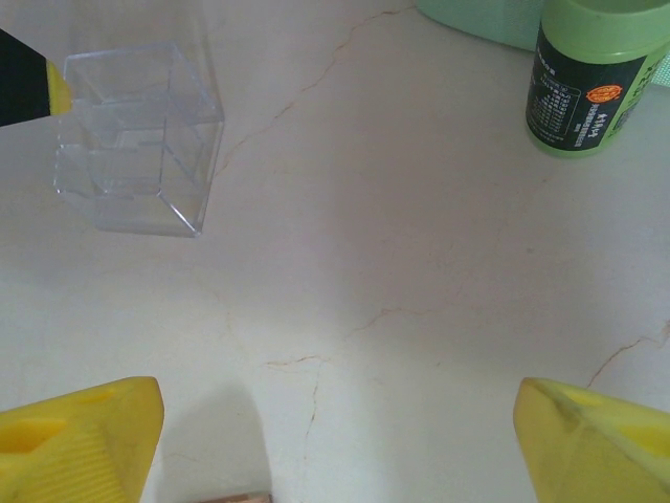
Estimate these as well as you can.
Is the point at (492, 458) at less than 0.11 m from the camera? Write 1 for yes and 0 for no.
0

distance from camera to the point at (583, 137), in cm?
20.4 cm or so.

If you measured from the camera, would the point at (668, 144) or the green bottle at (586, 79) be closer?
the green bottle at (586, 79)

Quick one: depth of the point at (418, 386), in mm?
About 228 mm from the camera.

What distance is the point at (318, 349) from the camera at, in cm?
Around 25.2 cm.

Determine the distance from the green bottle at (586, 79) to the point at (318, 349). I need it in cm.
They're about 19.2 cm apart.

